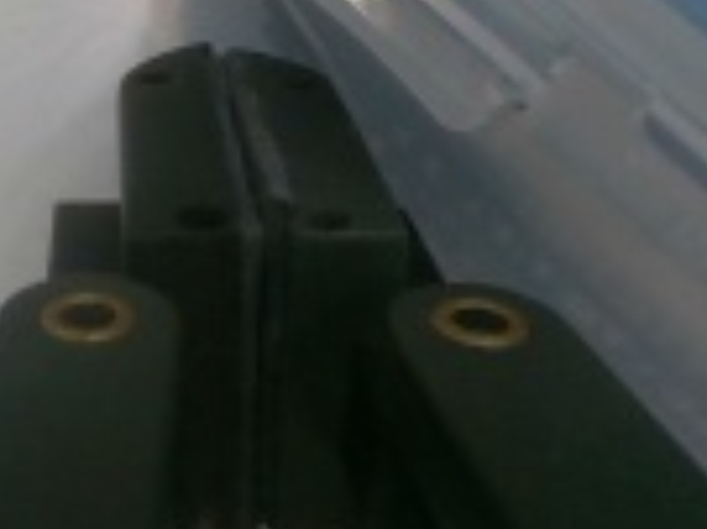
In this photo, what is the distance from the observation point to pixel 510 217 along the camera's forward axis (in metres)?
0.107

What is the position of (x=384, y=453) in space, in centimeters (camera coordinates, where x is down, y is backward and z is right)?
(1.3, -8.0, 0.2)

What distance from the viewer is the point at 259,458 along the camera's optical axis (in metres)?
0.088

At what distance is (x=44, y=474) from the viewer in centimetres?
6.1

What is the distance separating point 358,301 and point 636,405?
21mm

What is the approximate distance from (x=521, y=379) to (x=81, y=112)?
73 mm

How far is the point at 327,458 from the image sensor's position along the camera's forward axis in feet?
0.286

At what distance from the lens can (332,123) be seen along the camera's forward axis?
100 millimetres

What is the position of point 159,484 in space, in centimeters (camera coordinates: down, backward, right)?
(1.2, -6.2, -1.1)

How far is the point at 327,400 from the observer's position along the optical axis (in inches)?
3.39

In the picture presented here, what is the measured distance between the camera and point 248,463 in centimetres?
8.7

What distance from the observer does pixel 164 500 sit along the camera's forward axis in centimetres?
6.2

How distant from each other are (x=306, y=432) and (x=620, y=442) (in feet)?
0.082

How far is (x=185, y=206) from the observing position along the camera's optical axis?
0.282 feet

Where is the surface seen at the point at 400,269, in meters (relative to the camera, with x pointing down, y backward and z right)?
(0.000, -0.085, 0.003)
